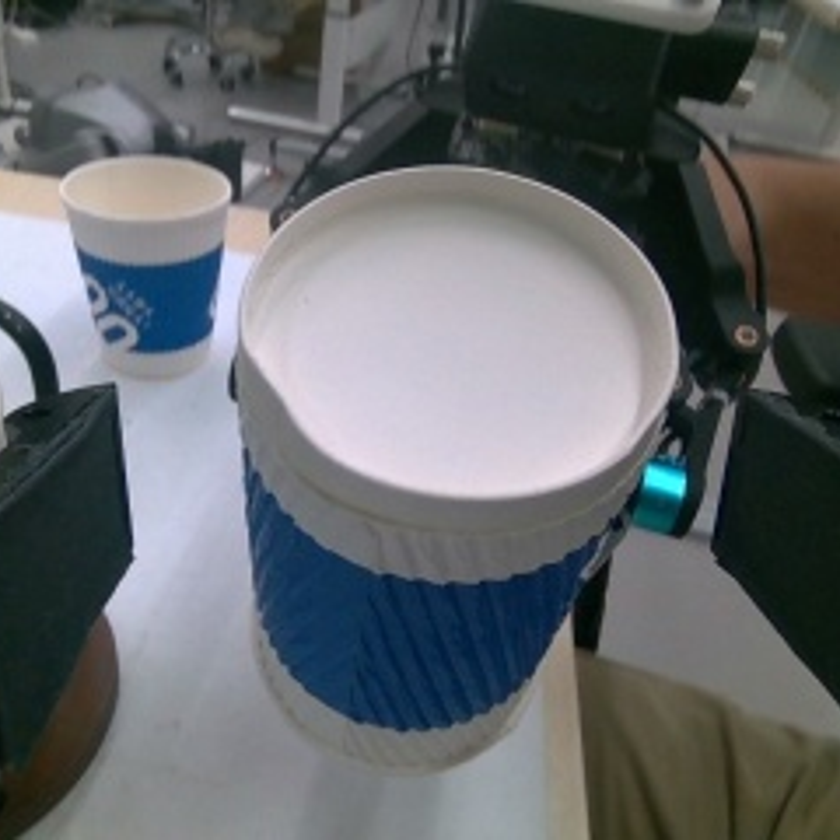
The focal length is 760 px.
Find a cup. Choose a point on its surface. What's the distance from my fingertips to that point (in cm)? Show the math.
Where the fingertips would meet: at (418, 469), depth ≈ 11.4 cm
Cup: at (145, 201), depth ≈ 39.4 cm
Ahead = object depth − fingertip depth = 39.4 − 11.4 = 28.0 cm
Right of the fingertips ≈ -11.8 cm
Down from the fingertips ≈ -12.1 cm
Total distance = √(ahead² + right² + down²) = √(28.0² + (-11.8)² + (-12.1)²) = 32.7 cm
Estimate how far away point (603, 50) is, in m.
0.15
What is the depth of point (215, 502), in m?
0.33
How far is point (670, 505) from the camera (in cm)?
15.6
